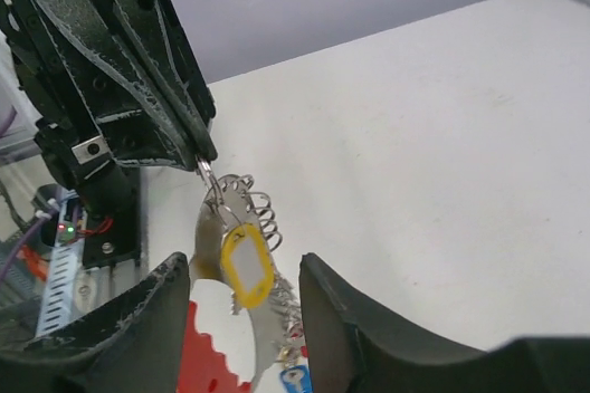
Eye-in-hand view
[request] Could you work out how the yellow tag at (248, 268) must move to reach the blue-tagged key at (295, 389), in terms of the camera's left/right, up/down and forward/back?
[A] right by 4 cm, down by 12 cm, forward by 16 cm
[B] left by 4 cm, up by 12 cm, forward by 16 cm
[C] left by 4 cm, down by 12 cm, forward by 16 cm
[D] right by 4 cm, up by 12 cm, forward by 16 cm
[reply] A
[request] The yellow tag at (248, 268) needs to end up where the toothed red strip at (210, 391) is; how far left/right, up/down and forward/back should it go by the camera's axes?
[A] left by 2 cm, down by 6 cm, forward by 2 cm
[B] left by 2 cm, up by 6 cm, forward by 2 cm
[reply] A
